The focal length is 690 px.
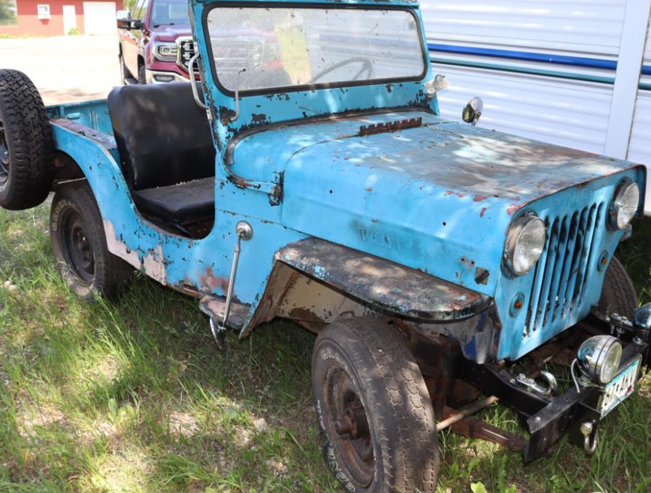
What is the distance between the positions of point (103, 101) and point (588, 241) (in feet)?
11.1

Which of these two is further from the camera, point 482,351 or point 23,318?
point 23,318

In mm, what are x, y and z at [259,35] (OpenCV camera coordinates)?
(-295, -944, 3052)

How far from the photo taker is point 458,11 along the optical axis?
4794 mm

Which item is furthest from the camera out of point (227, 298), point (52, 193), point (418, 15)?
point (52, 193)

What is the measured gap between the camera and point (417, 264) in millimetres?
2377

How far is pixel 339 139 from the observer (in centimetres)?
287

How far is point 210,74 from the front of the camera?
2956 millimetres

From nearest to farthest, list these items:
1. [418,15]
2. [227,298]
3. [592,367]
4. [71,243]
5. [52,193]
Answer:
[592,367], [227,298], [418,15], [71,243], [52,193]

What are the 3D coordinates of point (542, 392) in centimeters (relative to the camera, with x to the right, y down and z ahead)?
(75, 51, 240)

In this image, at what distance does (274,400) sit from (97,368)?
921 millimetres

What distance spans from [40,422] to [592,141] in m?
3.41

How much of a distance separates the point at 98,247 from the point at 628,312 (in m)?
2.75

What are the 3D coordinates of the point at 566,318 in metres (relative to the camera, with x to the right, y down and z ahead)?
(0.92, 0.28, 2.64)

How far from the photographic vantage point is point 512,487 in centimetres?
247

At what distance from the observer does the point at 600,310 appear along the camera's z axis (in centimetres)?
309

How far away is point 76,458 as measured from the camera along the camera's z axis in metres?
2.71

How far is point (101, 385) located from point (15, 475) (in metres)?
0.59

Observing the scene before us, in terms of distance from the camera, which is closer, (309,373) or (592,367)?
(592,367)

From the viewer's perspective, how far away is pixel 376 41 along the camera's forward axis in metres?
3.43

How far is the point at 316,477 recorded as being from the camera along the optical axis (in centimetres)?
269

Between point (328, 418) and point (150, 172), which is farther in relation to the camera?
point (150, 172)

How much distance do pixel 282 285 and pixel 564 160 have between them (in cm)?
123
